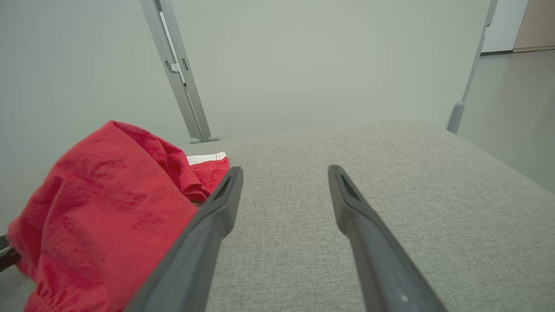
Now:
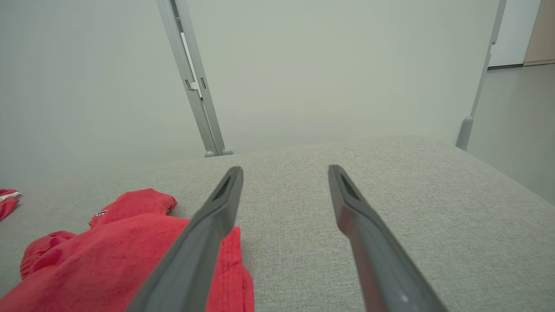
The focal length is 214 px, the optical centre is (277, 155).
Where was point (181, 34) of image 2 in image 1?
[160, 13]
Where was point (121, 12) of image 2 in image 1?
out of view
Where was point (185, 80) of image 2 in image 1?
[165, 62]
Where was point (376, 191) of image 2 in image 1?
[368, 178]
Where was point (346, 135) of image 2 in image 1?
[336, 121]
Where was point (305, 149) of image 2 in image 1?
[293, 135]
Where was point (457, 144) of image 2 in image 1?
[448, 128]
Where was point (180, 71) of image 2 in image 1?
[160, 52]
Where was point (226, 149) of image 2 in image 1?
[212, 136]
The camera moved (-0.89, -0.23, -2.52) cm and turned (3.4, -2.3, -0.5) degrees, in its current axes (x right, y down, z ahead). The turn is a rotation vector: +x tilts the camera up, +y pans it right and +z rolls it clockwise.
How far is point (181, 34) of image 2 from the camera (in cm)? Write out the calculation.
Match in image 1: (160, 13)
Lens distortion: small
Corrected for the turn = (160, 13) rotated by (-3.4, 2.3, 0.5) degrees = (176, 32)
Shift in x = 176 - 181 = -5 px, too small to triangulate
Depth by eye: about 63.7 cm
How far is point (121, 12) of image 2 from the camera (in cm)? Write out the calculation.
Match in image 1: out of view, so can't triangulate
Depth by eye: about 59.8 cm
